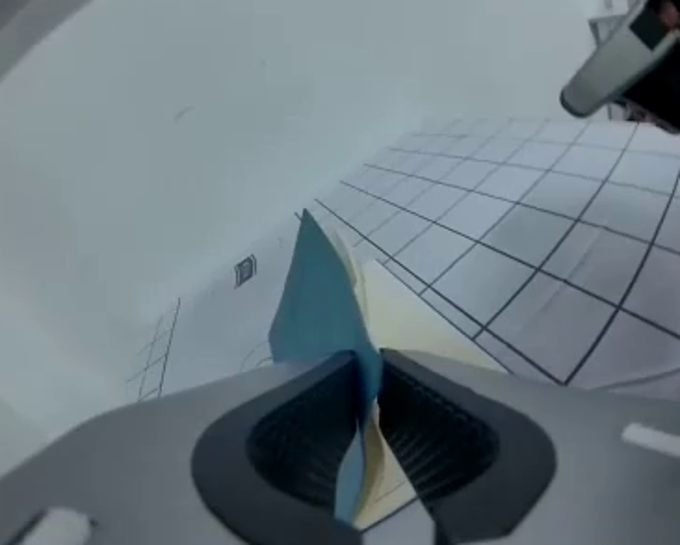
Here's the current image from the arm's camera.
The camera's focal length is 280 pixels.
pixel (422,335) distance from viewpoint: 213mm
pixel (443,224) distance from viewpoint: 303mm
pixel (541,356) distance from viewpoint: 157mm
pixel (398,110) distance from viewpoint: 547mm
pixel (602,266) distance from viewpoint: 161mm
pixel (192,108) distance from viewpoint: 417mm
